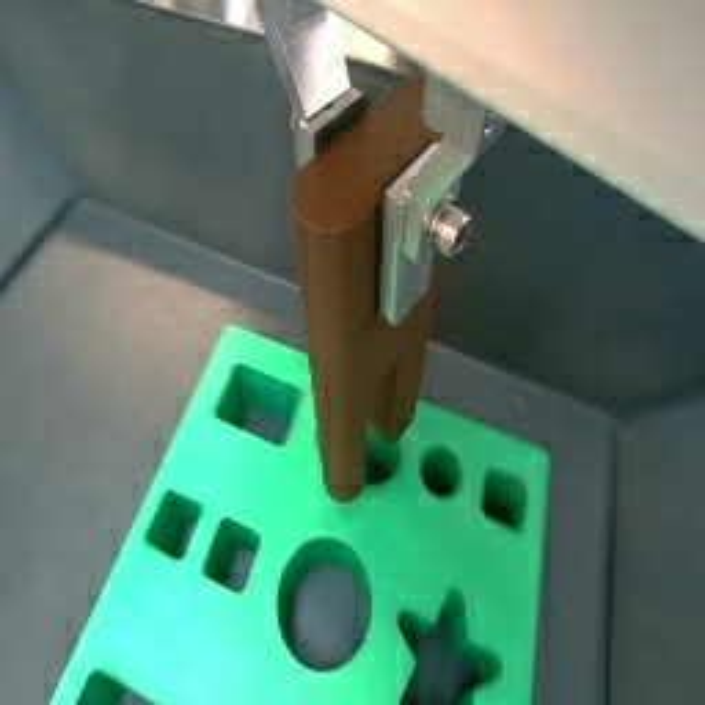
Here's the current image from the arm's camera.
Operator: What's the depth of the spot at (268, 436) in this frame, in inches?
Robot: 13
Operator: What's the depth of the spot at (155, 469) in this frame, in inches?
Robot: 13
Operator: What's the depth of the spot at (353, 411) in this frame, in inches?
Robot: 7
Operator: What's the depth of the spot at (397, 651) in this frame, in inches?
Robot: 9
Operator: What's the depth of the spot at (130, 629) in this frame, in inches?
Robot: 9
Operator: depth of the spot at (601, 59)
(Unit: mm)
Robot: 62
